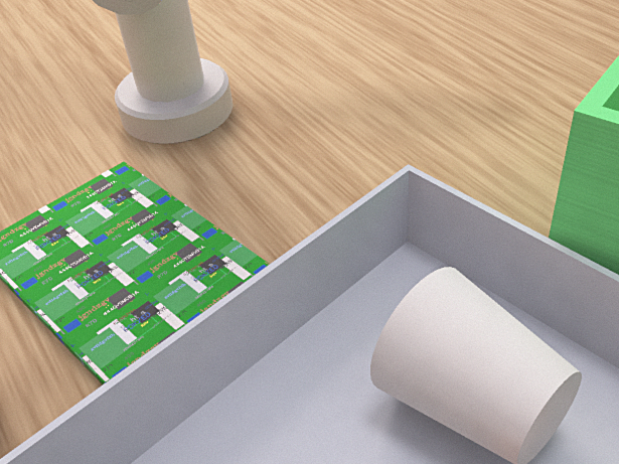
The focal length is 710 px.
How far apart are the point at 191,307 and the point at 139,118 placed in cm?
23.2

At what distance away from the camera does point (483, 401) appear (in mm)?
379

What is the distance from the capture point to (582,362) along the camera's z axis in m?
0.469

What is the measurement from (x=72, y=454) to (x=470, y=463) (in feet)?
0.752

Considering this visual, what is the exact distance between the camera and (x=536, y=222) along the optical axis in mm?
572

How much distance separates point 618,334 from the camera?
1.466 ft

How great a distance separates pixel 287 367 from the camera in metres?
0.486

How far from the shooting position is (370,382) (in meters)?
0.472

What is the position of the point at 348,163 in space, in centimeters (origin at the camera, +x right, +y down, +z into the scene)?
(3.6, -6.2, 64.9)

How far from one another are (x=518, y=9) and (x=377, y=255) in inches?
17.73

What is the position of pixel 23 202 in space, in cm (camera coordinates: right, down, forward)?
(-25.5, -2.6, 64.5)

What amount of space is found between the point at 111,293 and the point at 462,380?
0.282 m

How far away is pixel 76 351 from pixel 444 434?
0.257m

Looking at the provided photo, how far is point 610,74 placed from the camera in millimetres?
415

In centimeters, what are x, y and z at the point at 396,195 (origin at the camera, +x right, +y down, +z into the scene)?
(6.3, -2.6, 52.0)

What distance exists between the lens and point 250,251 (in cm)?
56.2

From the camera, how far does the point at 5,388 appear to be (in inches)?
19.62
